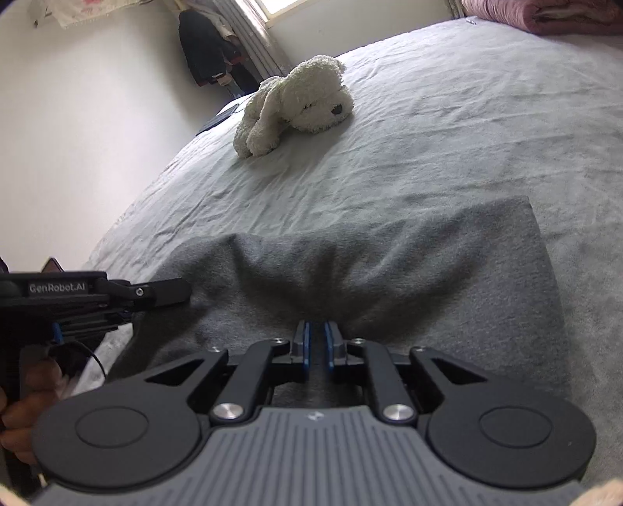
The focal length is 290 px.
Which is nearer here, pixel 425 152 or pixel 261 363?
pixel 261 363

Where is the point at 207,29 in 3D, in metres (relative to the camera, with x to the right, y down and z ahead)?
(-0.846, -1.832, 1.662)

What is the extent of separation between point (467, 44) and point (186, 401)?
805 millimetres

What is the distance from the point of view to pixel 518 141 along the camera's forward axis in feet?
0.659

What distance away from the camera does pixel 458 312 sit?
111 millimetres

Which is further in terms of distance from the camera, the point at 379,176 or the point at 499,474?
the point at 379,176

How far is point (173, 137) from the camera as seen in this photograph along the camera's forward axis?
1859 mm

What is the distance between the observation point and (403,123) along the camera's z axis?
318mm

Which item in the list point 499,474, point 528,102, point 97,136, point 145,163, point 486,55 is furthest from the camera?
point 145,163

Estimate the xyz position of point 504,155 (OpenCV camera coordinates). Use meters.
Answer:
(0.165, -0.089, 0.199)

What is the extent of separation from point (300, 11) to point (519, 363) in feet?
8.491

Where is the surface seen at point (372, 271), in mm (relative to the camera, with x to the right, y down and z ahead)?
(29, 6, 144)

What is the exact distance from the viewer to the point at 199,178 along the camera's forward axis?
63.0 cm

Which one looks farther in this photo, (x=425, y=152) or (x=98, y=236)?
(x=98, y=236)

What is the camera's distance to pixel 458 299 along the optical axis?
0.114 m

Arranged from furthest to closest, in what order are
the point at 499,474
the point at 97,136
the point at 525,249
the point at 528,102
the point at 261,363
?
the point at 97,136, the point at 528,102, the point at 525,249, the point at 261,363, the point at 499,474

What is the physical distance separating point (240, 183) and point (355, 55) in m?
0.887

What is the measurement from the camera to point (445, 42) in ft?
1.850

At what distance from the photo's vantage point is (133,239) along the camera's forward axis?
604 mm

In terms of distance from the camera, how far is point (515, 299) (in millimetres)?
108

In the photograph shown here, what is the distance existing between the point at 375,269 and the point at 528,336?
0.271 ft

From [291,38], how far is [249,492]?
264.2 centimetres

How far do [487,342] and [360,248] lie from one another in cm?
8.1
